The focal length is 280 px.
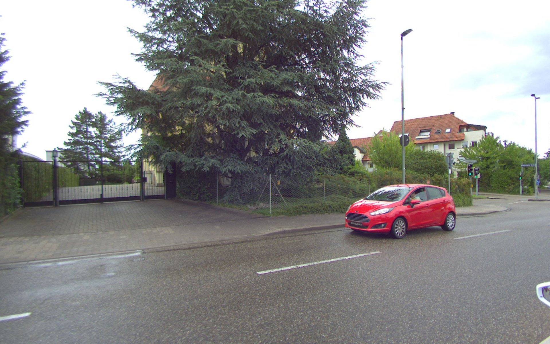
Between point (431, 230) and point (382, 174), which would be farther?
point (382, 174)

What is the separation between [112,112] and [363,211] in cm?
1066

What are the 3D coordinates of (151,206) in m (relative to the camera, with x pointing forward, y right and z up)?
(11.90, -5.28, -1.32)

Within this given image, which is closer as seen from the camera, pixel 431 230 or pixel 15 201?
pixel 431 230

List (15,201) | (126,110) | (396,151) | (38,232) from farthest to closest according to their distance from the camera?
(396,151)
(126,110)
(15,201)
(38,232)

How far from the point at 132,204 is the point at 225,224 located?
555 cm

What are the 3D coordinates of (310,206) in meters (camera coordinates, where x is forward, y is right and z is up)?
(12.04, 1.45, -1.34)

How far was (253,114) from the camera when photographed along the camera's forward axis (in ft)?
35.2

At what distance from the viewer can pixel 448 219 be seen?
8972mm

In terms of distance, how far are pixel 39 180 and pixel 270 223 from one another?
43.1 ft

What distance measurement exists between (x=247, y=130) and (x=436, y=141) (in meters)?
53.4

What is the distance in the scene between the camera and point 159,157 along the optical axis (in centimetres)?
1159

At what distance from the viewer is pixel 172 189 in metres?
14.4

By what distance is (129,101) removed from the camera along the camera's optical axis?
38.7ft

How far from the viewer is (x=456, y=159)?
49.8m

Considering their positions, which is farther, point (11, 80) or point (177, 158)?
point (177, 158)

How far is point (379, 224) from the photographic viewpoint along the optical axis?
26.0 ft

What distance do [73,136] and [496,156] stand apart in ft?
228

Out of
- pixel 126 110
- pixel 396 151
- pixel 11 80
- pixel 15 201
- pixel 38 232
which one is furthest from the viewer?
pixel 396 151

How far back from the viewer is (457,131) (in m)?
51.7

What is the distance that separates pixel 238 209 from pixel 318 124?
18.6 feet

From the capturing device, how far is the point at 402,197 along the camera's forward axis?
966 centimetres

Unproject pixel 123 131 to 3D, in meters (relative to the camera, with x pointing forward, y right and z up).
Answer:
(12.15, -6.63, 1.78)
